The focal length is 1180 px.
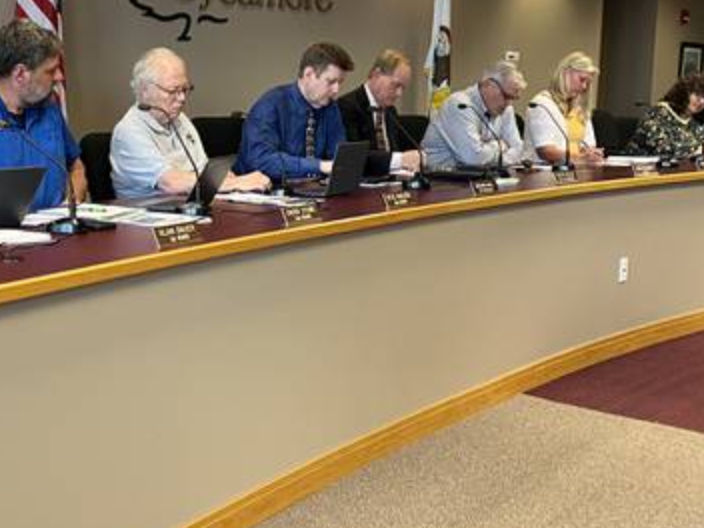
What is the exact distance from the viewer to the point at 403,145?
21.8 feet

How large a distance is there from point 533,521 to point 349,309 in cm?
82

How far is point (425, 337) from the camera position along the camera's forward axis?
417 cm

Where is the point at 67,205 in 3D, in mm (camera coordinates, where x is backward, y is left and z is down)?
(-3446, 851, -176)

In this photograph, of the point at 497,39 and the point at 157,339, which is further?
the point at 497,39

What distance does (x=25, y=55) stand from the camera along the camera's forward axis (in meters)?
3.37

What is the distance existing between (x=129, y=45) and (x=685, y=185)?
9.67 ft

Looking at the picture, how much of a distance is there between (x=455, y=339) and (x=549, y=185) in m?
0.94

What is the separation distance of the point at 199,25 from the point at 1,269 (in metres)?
4.47

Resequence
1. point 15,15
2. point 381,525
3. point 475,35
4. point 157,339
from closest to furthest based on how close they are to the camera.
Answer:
point 157,339 < point 381,525 < point 15,15 < point 475,35

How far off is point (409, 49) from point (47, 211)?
17.7 feet

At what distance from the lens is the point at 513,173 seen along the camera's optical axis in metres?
5.21

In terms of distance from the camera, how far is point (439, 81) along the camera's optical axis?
8593 millimetres

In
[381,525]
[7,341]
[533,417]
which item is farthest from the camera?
[533,417]

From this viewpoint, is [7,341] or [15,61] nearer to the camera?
[7,341]

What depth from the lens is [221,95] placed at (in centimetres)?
695

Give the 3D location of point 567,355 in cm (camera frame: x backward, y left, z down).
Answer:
(-523, -91, 39)

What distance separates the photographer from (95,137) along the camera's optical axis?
442 cm

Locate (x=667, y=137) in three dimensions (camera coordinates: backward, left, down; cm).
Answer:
(-685, -175, -72)

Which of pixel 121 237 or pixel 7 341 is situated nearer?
pixel 7 341

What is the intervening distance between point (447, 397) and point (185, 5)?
3210 millimetres

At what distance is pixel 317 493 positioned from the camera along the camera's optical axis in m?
3.58

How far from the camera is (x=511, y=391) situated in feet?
15.7
